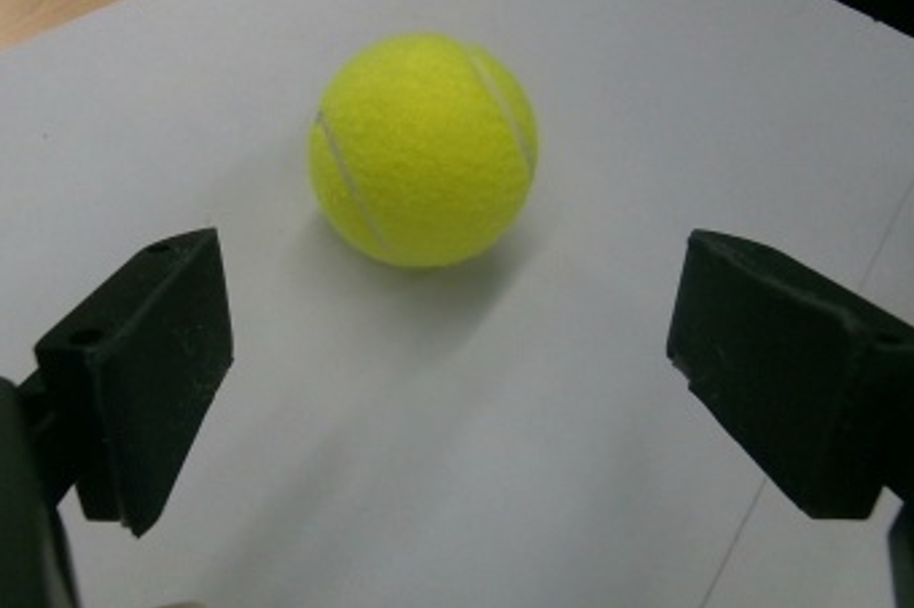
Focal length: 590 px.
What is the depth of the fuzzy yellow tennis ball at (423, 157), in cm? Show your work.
Real span ≈ 6.0 cm
Edges: (423, 36), (423, 264)
Span in pixels = 264 - 36 = 228 px
Distance = focal length × real span / span in pixels = 590 × 6.0 / 228 = 15.5 cm
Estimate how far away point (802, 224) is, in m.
0.228
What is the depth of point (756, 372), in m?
0.085
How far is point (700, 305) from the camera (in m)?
0.096
